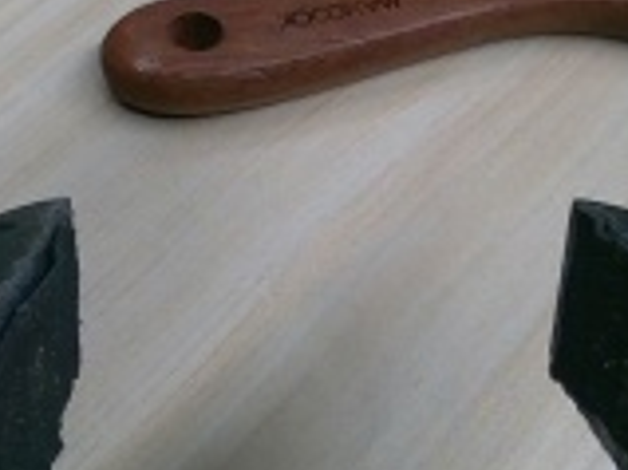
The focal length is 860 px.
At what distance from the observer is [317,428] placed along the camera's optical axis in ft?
0.477

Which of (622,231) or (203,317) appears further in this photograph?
(203,317)

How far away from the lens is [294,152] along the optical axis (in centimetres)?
16.6

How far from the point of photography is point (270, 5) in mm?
163

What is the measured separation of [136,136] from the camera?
160 millimetres

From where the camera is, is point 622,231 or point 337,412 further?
point 337,412

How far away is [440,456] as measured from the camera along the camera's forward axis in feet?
0.485

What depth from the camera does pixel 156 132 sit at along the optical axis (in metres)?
0.162

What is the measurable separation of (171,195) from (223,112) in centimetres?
1.9

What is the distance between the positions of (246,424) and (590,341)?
6.6 centimetres

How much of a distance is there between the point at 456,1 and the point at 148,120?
0.217 ft

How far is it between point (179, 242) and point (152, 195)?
0.035 feet

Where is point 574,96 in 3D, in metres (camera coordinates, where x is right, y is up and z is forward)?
(0.055, 0.030, 0.187)

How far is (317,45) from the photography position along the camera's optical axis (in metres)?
0.162

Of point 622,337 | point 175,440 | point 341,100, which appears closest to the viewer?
point 622,337

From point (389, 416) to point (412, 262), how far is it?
0.029 m

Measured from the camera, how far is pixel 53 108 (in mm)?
159

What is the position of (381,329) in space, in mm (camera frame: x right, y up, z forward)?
(12, -17, 155)

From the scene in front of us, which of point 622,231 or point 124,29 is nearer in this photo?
point 622,231

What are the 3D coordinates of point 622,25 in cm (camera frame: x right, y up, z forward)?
(6.6, 4.5, 19.0)

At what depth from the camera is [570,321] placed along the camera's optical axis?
10.0cm

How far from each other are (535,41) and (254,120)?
0.221ft

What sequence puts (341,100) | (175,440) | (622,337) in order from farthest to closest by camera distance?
(341,100) > (175,440) > (622,337)
